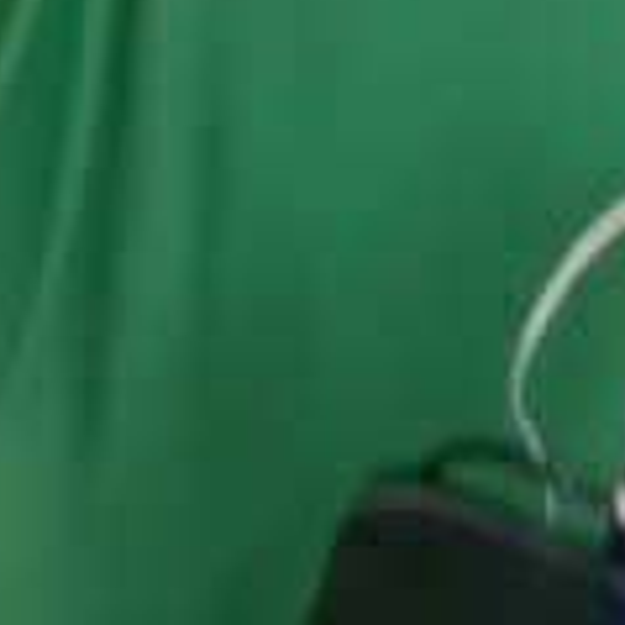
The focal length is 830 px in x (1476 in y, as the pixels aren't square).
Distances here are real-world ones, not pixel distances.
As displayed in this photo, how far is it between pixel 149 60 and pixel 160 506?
347 millimetres

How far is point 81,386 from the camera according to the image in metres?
1.118

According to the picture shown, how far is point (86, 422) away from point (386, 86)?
18.85 inches

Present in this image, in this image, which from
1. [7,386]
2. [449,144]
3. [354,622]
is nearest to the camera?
[354,622]

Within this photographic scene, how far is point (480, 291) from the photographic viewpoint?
3.306ft

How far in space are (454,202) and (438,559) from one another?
1.080ft

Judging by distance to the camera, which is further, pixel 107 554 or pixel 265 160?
pixel 107 554

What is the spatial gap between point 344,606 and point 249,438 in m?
0.421

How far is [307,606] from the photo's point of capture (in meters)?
1.146

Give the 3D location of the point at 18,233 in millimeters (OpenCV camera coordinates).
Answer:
(-360, -54, 1039)

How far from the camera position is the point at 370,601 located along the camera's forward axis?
703 millimetres

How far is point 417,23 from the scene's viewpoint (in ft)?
3.151

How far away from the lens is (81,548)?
1162 mm

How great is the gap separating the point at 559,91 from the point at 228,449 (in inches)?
19.41

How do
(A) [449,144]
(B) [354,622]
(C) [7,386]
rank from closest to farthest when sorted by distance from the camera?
(B) [354,622] < (A) [449,144] < (C) [7,386]

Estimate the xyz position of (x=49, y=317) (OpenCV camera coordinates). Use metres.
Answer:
(-0.338, 0.004, 1.087)

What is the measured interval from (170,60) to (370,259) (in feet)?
0.905

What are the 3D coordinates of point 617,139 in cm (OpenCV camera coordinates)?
(34.8, -11.1, 94.0)

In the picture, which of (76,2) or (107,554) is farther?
(107,554)

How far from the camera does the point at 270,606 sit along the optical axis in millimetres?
1157

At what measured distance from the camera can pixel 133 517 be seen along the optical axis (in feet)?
3.785

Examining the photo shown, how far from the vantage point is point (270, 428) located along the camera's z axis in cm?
109.5
